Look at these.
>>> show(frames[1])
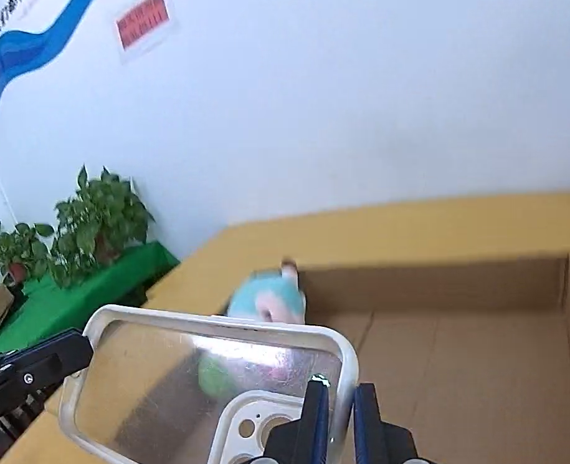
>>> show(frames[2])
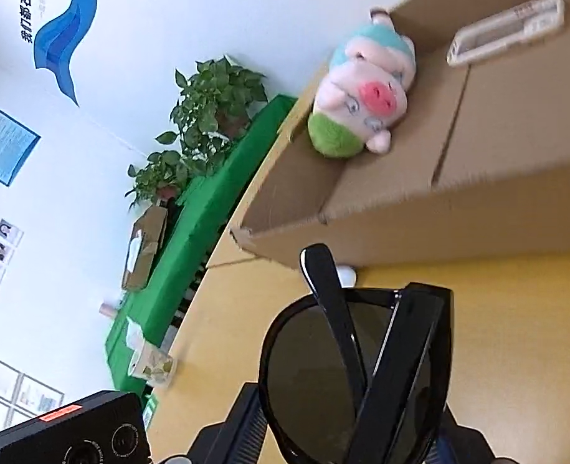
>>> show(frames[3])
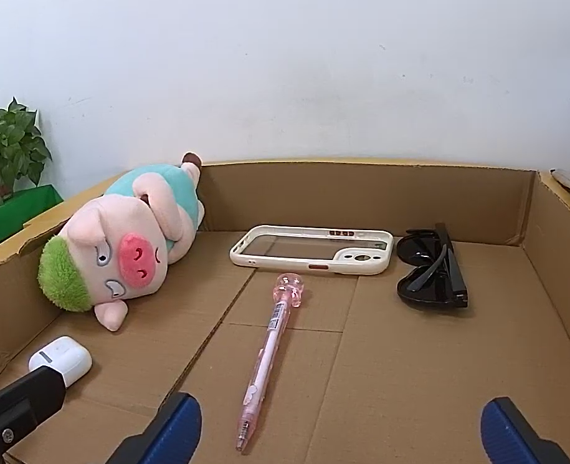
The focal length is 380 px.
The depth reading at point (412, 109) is 780 millimeters.
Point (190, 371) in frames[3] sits 230 millimeters from the camera.
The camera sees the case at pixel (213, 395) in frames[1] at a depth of 139 millimeters.
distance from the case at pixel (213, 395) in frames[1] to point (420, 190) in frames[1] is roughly 863 millimeters
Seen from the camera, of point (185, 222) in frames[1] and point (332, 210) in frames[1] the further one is point (185, 222) in frames[1].
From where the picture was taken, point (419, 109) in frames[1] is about 821 millimeters away.
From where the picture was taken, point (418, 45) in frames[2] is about 452 millimeters away.
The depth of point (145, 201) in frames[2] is 2395 millimeters.
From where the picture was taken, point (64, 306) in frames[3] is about 273 millimeters away.
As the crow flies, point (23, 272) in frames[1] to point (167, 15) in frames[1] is 1605 millimeters.
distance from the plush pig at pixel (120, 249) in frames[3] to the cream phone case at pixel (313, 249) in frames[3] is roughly 182 millimeters
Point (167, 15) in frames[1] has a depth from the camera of 989 millimeters.
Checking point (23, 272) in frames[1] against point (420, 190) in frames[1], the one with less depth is point (420, 190) in frames[1].
